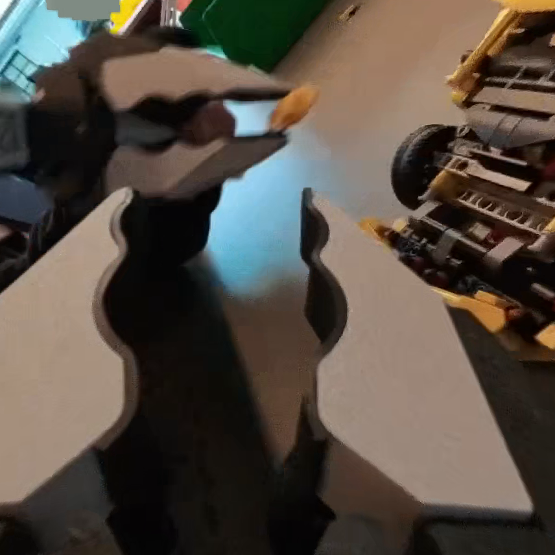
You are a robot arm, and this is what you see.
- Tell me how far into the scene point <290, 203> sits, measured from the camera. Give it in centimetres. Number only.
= 39.3
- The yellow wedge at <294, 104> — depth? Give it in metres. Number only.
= 0.189
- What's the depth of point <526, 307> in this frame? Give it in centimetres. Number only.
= 18.0
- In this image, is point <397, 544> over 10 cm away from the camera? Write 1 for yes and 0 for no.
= 0
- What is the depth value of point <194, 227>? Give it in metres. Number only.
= 0.376
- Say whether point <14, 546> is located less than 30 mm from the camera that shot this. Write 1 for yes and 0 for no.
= 0
